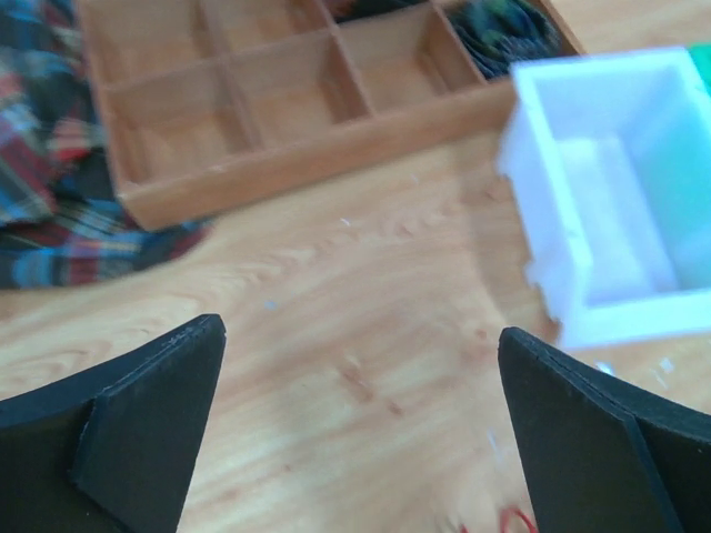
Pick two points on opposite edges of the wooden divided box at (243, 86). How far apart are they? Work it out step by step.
Real size: about 25.8 cm
Edges: (101, 118), (458, 39)
Size in pixels = sqrt((458 - 101)^2 + (118 - 39)^2) = 366 px
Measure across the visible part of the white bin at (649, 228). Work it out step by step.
Real size: about 18.7 cm
Edges: (615, 54), (656, 336)
Size in pixels = sqrt((656 - 615)^2 + (336 - 54)^2) = 285 px
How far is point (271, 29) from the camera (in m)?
0.407
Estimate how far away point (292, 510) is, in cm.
29.0
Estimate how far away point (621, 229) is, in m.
0.354
